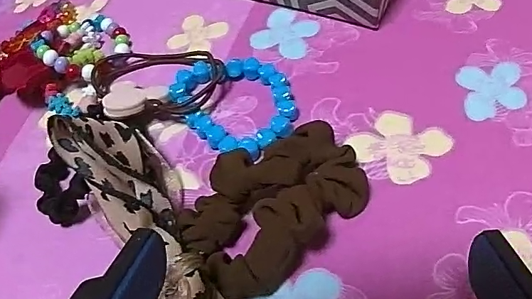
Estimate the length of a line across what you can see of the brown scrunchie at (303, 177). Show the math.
Actual size ≈ 6.8 cm
Opposite edges: (205, 261), (334, 143)
Apparent size = √((334 − 205)² + (261 − 143)²) = 175 px
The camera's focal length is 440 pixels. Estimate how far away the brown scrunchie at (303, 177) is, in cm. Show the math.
Distance = focal length × actual size / apparent size = 440 × 6.8 / 175 = 17.1 cm
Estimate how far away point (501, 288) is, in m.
0.089
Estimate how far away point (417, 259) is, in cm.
15.9
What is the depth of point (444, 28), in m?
0.233
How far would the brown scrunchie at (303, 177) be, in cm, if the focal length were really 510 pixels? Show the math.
Distance = focal length × actual size / apparent size = 510 × 6.8 / 175 = 19.8 cm
